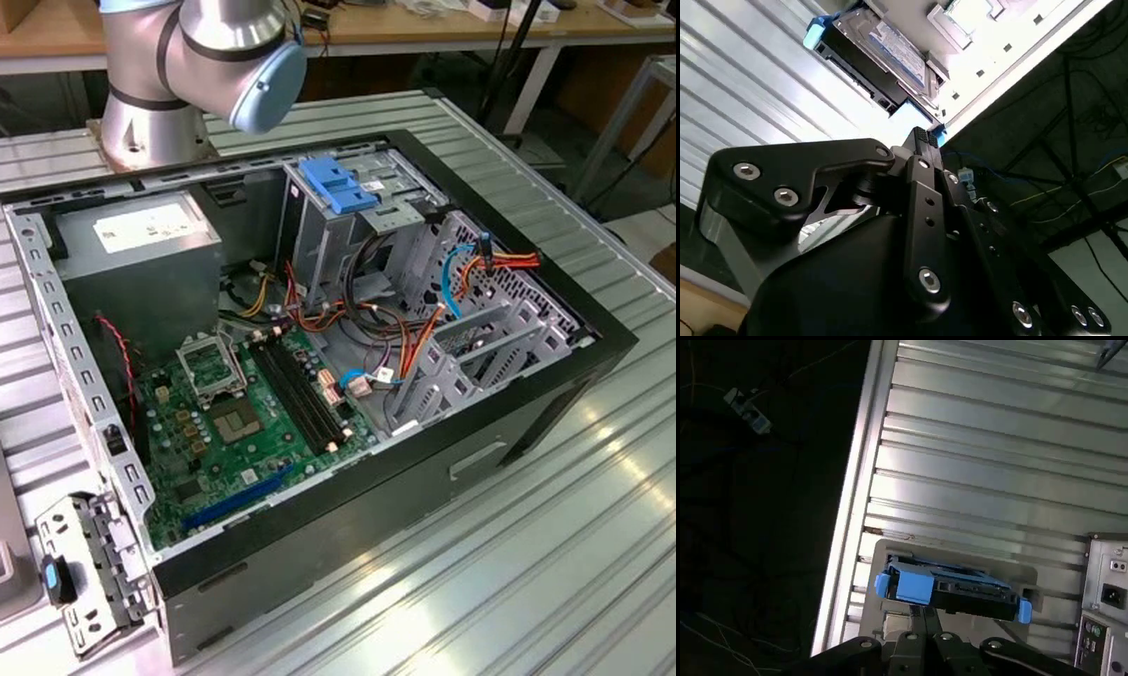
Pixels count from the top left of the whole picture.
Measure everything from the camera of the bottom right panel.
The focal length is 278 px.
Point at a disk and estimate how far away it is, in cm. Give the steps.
Location: (960, 586)
Endpoints: (878, 574), (1032, 605)
Apparent size = sqrt((1032 - 878)^2 + (605 - 574)^2) = 157 px
True size: about 11.6 cm
Distance = focal length * true size / apparent size = 278 * 11.6 / 157 = 20.5 cm
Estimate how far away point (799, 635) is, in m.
1.177
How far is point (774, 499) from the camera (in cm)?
118.7
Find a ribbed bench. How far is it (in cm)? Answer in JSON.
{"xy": [995, 445], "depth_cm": 37.9}
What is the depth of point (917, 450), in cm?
37.6
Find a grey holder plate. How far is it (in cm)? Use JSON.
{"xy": [960, 552], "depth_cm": 37.1}
